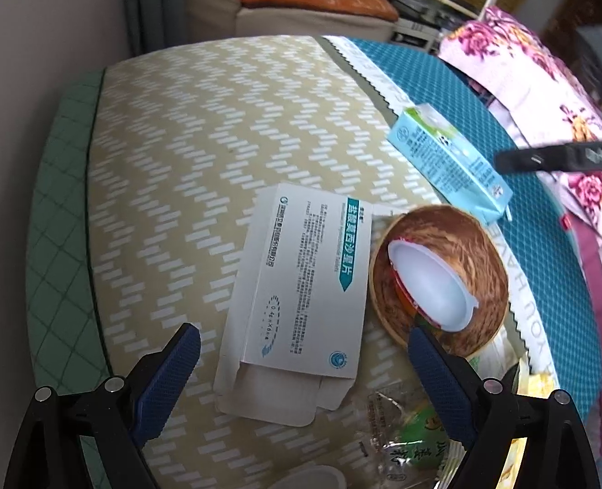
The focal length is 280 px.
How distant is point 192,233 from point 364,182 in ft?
0.444

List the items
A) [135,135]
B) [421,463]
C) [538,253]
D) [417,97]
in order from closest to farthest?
[421,463] < [135,135] < [538,253] < [417,97]

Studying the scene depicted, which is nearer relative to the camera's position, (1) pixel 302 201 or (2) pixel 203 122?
(1) pixel 302 201

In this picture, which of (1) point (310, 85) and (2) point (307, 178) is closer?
(2) point (307, 178)

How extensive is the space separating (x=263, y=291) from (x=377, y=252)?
0.230ft

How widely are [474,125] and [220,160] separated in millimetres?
329

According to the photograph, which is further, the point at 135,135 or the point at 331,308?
the point at 135,135

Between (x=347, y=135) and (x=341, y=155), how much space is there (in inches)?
1.07

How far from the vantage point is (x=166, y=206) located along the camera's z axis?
178 millimetres

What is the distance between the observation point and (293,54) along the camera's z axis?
11.24 inches

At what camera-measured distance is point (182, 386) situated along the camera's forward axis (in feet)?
0.284

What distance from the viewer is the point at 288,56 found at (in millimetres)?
282

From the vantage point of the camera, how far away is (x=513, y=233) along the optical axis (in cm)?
23.5

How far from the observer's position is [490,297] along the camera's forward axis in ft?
0.526

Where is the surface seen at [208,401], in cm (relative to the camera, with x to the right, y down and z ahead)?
(-5.2, 8.8, 13.5)

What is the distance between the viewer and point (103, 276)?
0.494 ft

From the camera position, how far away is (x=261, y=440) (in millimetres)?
129

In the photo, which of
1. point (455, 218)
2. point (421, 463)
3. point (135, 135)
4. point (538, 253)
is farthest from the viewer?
point (538, 253)

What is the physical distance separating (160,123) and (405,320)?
0.796 feet

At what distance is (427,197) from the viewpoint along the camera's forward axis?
22.5 centimetres

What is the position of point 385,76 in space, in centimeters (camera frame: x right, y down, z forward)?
(10.7, -21.4, 30.1)

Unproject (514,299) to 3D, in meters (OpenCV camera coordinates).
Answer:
(0.195, 0.048, 0.199)

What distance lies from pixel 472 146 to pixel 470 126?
121 mm
